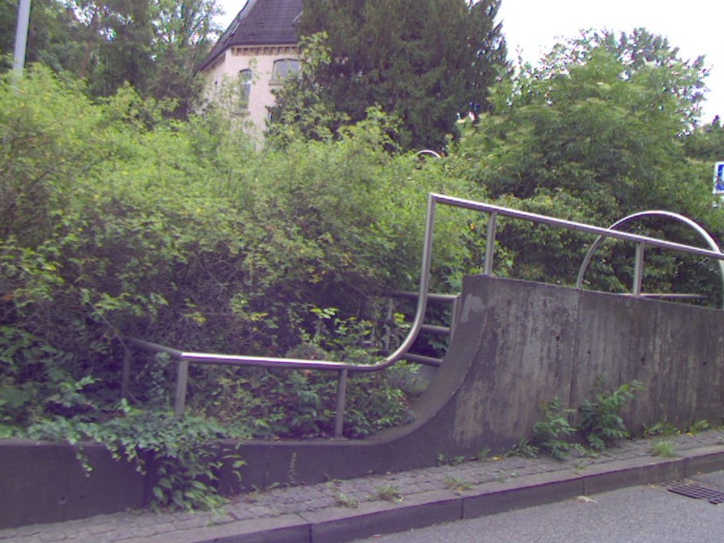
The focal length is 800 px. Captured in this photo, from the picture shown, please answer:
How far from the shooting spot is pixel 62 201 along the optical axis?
5.09 metres

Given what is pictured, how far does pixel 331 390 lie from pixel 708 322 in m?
4.01

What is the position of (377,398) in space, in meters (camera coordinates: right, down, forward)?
(0.09, 0.85, 5.58)

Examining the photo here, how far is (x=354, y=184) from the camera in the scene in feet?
21.0

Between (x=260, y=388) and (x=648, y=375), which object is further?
(x=648, y=375)

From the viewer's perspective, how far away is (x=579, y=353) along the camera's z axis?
21.0ft

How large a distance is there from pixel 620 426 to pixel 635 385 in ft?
1.27

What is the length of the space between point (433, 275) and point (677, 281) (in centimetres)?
474

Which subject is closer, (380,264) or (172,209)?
(172,209)

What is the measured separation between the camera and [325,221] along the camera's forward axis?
5.93 m

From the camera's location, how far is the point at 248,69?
6802mm

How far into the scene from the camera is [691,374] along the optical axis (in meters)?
7.33

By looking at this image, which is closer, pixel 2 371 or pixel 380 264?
pixel 2 371

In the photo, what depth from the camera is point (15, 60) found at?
720cm

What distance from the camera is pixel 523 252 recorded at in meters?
10.2

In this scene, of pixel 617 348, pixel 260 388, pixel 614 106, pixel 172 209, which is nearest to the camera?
pixel 172 209

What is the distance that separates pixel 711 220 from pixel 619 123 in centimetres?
210

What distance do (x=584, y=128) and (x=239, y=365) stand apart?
7305mm

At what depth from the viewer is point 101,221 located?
478cm

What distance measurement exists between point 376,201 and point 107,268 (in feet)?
7.22

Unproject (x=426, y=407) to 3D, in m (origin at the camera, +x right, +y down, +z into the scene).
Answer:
(0.42, 0.88, 5.49)

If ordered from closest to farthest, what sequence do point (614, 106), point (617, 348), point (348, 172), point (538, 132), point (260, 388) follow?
point (260, 388), point (348, 172), point (617, 348), point (614, 106), point (538, 132)

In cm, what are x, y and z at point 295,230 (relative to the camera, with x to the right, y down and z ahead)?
(-54, -31, 624)
